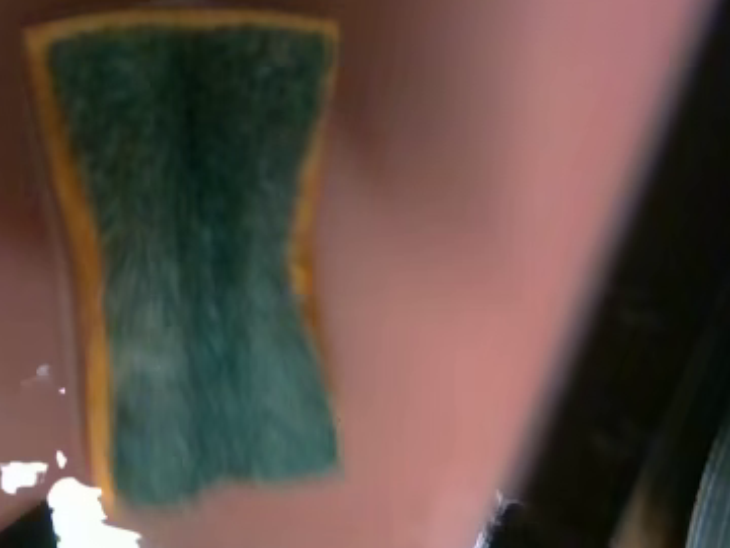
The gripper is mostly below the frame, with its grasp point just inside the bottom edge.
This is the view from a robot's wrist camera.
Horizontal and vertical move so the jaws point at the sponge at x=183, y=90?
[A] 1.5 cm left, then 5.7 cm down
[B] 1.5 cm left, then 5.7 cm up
B
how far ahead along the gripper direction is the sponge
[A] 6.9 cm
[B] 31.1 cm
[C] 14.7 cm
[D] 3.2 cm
D
